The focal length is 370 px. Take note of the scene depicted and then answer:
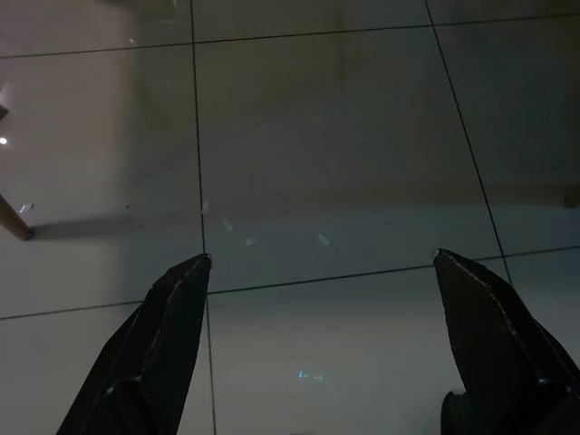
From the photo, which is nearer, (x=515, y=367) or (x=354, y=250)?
(x=515, y=367)

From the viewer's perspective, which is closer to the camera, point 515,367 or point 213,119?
point 515,367

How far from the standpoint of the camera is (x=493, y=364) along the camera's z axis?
0.261 ft

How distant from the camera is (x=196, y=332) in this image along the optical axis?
0.326 feet

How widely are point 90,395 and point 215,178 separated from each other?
73.7 centimetres

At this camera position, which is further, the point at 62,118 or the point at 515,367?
the point at 62,118

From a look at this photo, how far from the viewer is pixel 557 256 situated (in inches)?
30.40

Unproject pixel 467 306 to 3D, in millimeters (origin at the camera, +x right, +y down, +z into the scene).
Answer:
(44, 23, 93)

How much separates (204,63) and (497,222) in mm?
749

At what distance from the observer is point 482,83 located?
34.54 inches

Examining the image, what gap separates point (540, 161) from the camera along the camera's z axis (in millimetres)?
827

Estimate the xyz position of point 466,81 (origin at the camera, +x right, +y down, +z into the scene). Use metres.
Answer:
(0.415, -0.321, 0.877)

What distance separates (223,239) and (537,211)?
0.68 m

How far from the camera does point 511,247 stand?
2.532 feet

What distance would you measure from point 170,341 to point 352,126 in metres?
0.80

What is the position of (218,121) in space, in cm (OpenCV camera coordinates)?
(-16.7, -20.7, 81.9)

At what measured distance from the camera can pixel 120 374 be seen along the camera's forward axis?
0.07 meters

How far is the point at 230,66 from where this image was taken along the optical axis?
85.5 cm

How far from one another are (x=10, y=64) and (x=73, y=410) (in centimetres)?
106.6

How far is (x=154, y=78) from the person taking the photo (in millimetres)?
839
